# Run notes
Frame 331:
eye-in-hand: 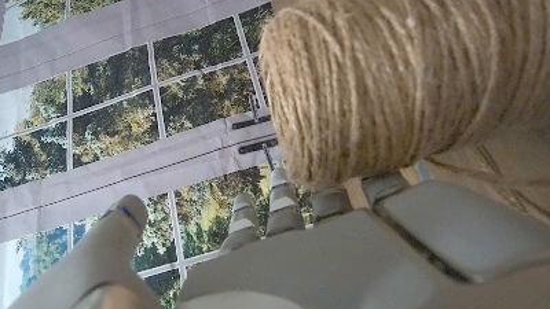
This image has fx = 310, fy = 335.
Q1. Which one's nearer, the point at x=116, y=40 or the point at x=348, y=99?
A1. The point at x=348, y=99.

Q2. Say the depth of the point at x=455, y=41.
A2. Approximately 10.5 cm.

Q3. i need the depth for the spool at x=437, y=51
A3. Approximately 10.3 cm.

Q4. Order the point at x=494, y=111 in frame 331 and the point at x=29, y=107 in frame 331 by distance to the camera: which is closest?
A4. The point at x=494, y=111 in frame 331.

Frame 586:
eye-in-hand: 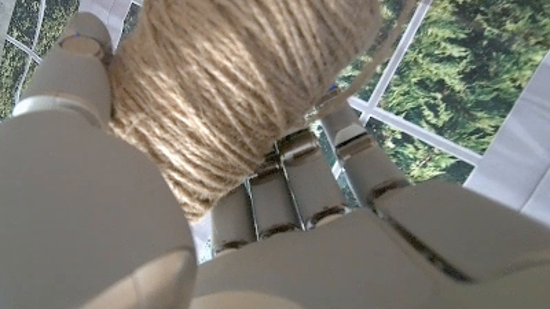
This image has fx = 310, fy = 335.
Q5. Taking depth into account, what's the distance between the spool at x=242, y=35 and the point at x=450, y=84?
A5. Approximately 34.2 cm.

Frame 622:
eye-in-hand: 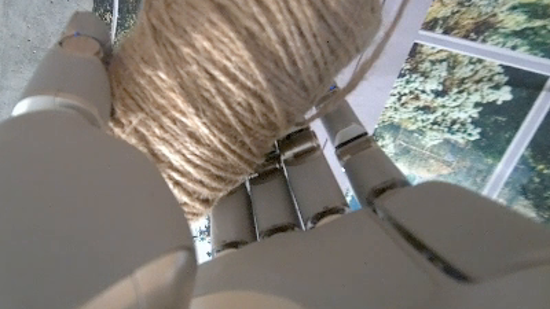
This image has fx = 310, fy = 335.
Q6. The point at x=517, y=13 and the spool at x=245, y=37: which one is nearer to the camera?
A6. The spool at x=245, y=37.

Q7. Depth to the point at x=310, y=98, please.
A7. Approximately 10.2 cm.

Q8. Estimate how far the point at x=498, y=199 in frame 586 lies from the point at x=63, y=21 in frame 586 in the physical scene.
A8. Approximately 79.4 cm.

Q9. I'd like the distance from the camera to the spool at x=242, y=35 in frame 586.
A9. Approximately 8.6 cm.

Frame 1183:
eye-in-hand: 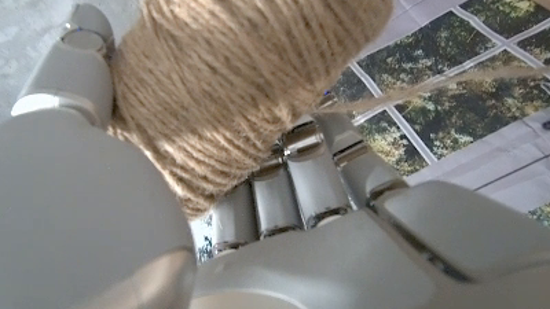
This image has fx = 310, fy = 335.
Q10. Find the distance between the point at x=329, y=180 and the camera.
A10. Approximately 10.5 cm.

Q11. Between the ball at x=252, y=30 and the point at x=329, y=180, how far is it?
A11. Approximately 5.0 cm.

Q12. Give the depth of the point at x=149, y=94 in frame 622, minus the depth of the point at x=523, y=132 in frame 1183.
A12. -40.1 cm.

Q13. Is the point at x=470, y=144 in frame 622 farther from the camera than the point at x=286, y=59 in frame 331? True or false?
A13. True.

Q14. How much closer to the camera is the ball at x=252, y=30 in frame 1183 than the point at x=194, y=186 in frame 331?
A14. 44.3 cm.

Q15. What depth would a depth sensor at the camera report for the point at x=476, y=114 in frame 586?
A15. Approximately 35.8 cm.

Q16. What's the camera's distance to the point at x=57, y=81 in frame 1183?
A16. Approximately 7.0 cm.

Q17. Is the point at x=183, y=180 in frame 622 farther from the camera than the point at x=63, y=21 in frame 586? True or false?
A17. False.

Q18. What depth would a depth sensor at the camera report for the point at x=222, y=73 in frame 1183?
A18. Approximately 8.6 cm.

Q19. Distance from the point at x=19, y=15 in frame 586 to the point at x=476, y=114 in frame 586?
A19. Approximately 92.2 cm.

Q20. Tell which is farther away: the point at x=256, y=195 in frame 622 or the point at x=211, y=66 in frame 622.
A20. The point at x=256, y=195 in frame 622.

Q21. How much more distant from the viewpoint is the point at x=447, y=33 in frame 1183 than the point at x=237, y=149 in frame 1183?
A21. Approximately 50.8 cm.

